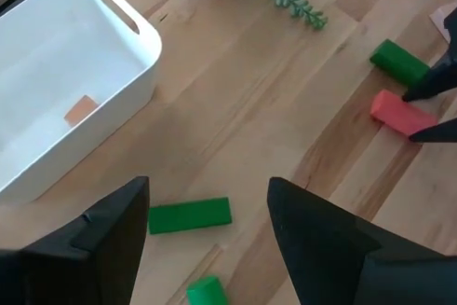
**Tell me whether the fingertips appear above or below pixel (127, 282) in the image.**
Above

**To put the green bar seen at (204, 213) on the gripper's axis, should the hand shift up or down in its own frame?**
down

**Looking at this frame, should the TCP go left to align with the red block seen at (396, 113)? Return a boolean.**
False

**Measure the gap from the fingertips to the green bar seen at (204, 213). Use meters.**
0.167

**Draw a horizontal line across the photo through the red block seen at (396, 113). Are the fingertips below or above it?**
Below

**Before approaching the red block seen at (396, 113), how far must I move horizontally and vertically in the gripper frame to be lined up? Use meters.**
0.202 to the right and 0.023 down

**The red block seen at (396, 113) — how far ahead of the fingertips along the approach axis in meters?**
0.198

